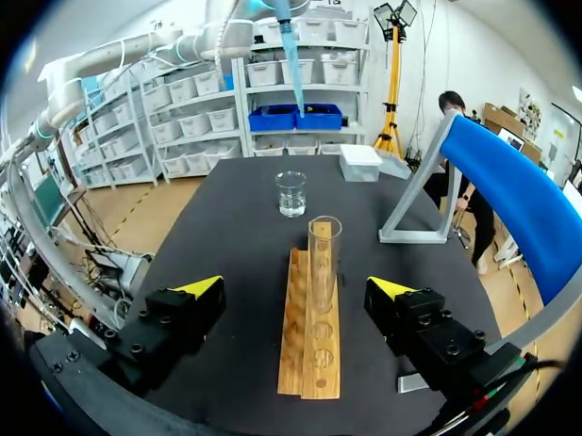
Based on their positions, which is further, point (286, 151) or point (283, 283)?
point (286, 151)

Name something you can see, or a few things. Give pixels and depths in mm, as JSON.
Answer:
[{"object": "wooden rack", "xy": [307, 339], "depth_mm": 171}]

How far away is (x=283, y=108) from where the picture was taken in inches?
76.68

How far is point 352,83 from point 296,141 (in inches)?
34.45

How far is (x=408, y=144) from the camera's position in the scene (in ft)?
6.973

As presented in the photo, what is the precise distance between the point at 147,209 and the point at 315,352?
231.9 cm

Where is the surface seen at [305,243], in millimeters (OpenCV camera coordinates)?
(27, 49, 382)

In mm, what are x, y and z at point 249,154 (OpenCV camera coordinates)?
(-424, -638, 1922)

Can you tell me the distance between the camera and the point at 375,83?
67.06 inches

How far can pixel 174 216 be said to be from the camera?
5.555 ft

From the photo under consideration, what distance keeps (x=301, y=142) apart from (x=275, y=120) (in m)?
0.492

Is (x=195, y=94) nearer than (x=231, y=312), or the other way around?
(x=231, y=312)

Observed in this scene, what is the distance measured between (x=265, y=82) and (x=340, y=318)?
185.2 cm

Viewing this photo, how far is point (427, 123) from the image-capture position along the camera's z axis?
1896mm

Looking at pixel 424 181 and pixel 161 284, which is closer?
pixel 424 181

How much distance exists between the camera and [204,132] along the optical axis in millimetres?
1836

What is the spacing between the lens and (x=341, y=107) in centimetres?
198.5

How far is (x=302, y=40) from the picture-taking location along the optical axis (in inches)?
46.94
